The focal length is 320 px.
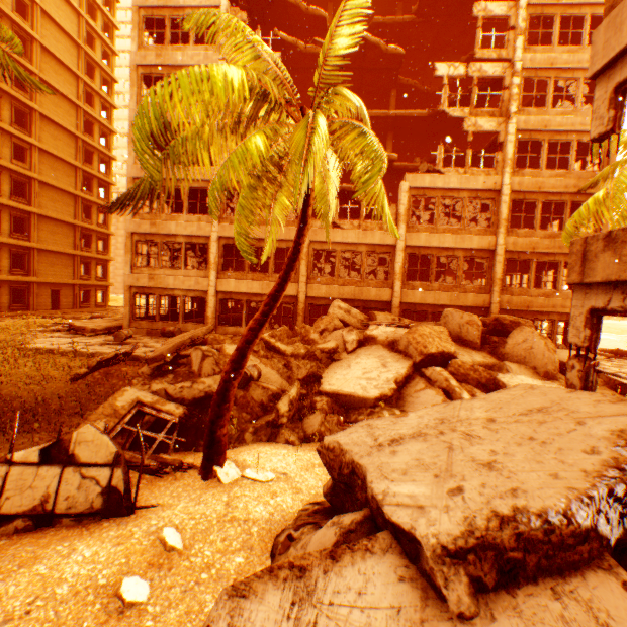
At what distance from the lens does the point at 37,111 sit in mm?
28799

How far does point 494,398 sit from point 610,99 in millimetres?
4410

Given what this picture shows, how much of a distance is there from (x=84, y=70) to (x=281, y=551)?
47433 millimetres

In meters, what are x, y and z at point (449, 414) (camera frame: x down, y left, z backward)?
(1.21, -1.64, -3.91)

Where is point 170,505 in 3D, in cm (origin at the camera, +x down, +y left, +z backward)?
(270, 202, -453)

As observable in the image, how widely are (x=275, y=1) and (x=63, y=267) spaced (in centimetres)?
3028

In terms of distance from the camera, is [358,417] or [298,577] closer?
[298,577]

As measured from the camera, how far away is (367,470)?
125 inches

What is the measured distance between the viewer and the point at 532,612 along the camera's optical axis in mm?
1947

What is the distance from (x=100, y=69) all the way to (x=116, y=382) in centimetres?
4272

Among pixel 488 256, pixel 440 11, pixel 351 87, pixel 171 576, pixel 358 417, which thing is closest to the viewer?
pixel 171 576

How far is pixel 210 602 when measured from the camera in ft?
10.1

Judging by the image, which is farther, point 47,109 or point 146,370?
point 47,109

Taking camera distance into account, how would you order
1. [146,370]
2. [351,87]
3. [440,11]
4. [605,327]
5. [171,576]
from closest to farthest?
[171,576]
[146,370]
[440,11]
[351,87]
[605,327]

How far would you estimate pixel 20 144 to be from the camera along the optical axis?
90.7 ft

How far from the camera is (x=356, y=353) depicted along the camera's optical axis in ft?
40.7

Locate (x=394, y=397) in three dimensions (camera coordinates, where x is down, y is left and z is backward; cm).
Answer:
(250, -240, -958)

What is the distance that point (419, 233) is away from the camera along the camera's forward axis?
17.0 meters

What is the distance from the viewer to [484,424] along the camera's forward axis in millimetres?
3476

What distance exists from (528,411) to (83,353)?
579 inches

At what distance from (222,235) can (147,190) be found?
438 inches

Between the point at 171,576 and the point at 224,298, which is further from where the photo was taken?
the point at 224,298

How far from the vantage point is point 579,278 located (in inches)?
184
